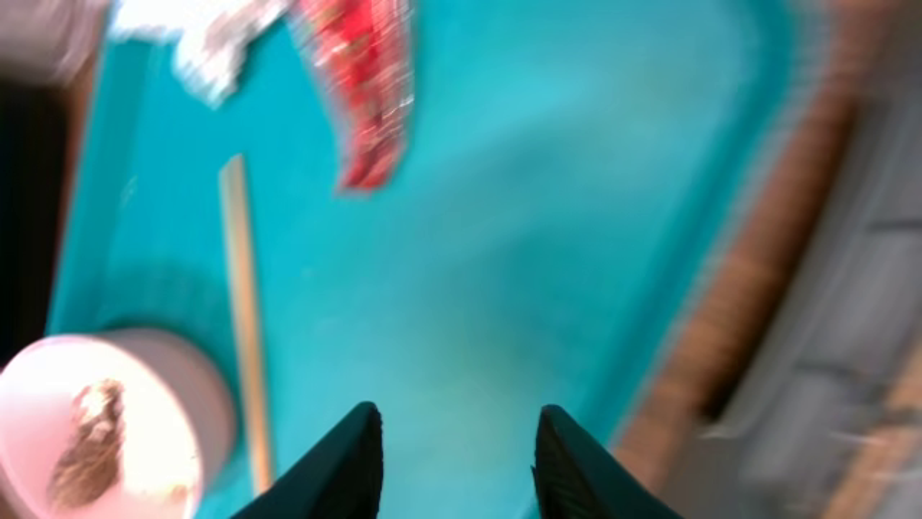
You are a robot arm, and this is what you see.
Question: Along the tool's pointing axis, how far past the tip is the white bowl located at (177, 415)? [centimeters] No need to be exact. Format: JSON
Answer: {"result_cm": 10}

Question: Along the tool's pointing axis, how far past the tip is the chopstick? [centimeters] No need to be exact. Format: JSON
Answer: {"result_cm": 16}

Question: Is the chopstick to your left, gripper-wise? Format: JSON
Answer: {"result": true}

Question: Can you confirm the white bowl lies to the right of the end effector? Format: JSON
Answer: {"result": false}

